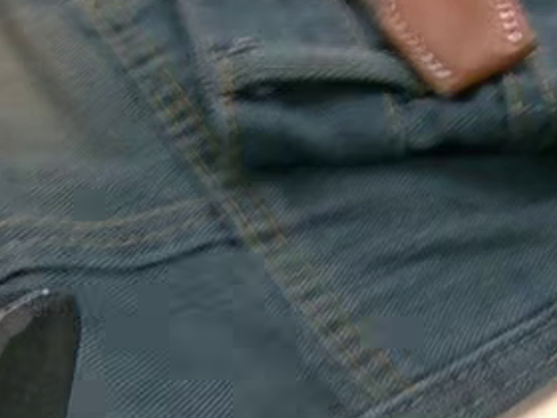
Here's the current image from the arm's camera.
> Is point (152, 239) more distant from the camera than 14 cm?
Yes.
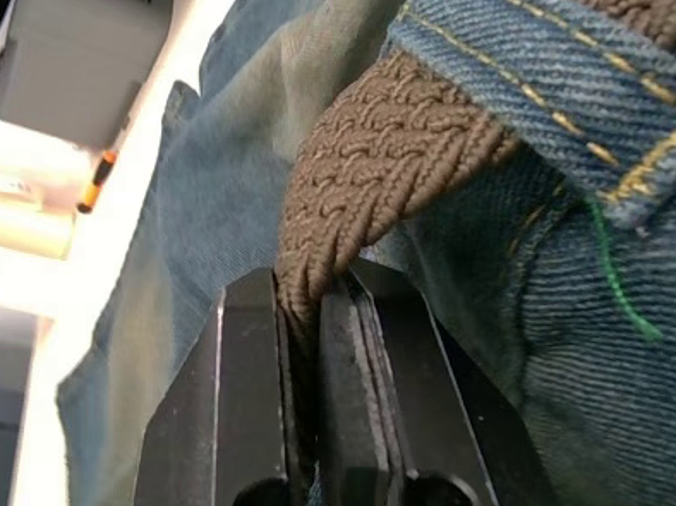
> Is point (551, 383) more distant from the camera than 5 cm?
Yes.
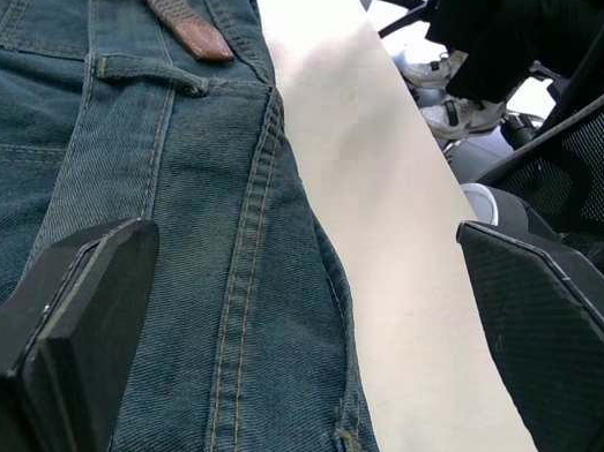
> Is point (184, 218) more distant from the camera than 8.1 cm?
Yes.
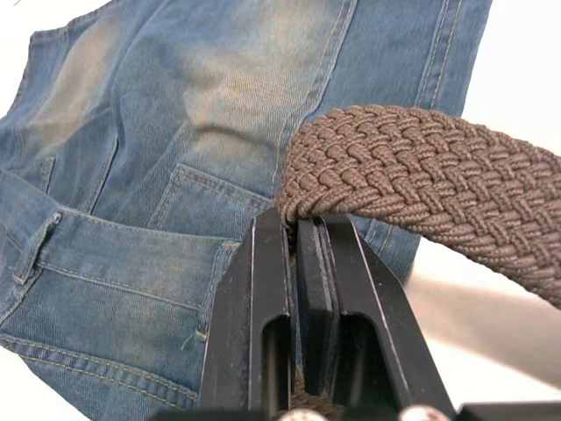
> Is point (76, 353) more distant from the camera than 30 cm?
No.
